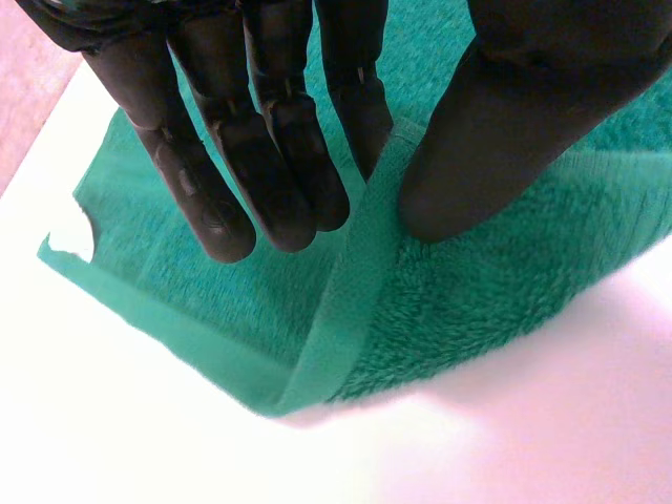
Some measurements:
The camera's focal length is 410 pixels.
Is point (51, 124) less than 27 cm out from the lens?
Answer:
Nope.
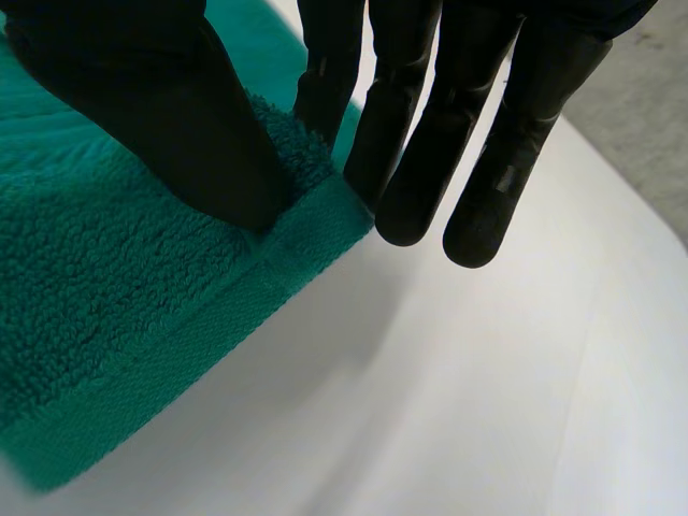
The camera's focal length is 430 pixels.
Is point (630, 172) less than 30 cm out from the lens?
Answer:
Nope.
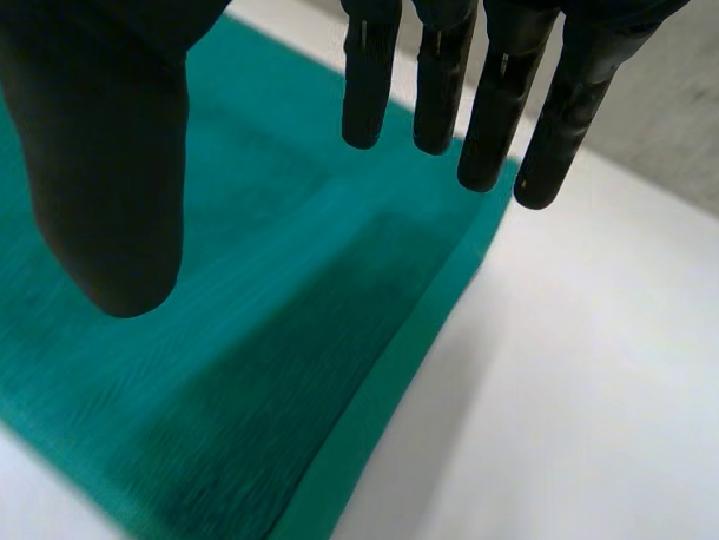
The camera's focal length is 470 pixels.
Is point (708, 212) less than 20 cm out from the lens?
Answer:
Nope.
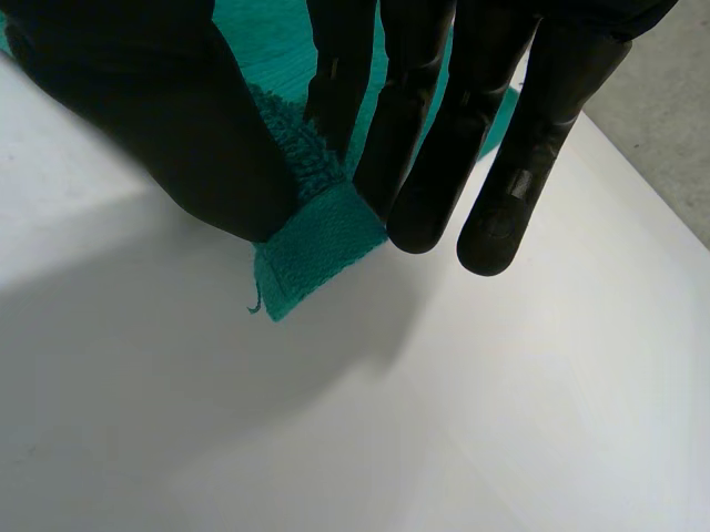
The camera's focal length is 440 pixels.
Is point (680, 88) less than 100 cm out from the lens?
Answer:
Yep.
